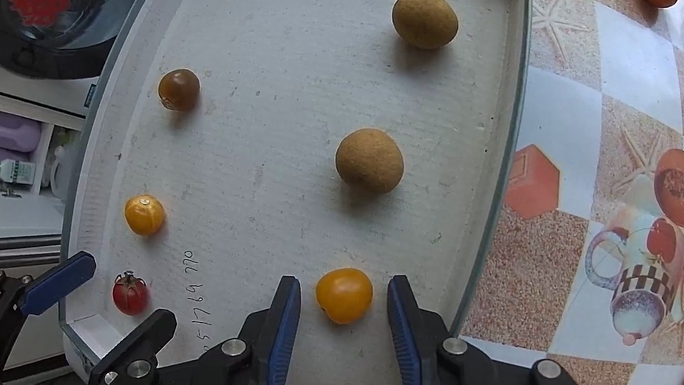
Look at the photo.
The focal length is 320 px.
> 1 centimetre of clearance, enough for the orange-yellow tomato? Write 1 for yes and 0 for no.
0
> Depth to the patterned table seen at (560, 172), please.
The depth is 11.8 centimetres.
> What is the depth value of the orange-yellow tomato?
11.6 centimetres from the camera.
